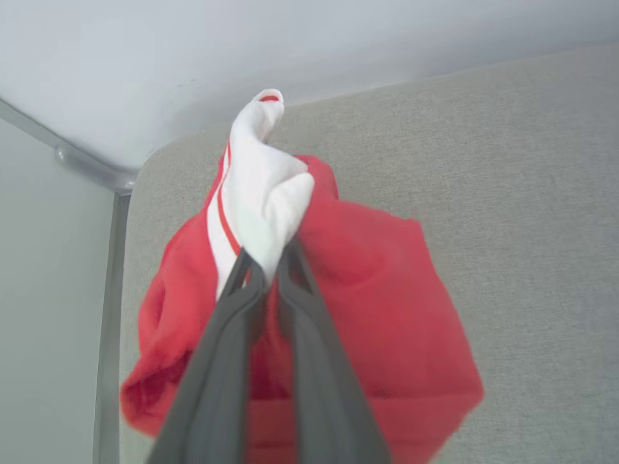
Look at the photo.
Query: Depth estimate for the point at (78, 388), please. I need it in inches.
Result: approx. 22.1 in
Query: Please report the distance between the lens and the point at (428, 63). I need it in inches.
Result: approx. 20.8 in
Query: the point at (510, 274) or the point at (42, 214) nearer to camera
Result: the point at (510, 274)
Query: What's the distance to the point at (10, 35) from the camera position? I need it in inches.
Result: approx. 14.9 in
Query: Determine whether the point at (594, 75) is positioned at a distance of less than 30 in from the camera. Yes or no?
Result: yes
Query: What is the Euclidean distance between the point at (78, 388) and the point at (42, 214)? I need it in inches.
Result: approx. 13.2 in
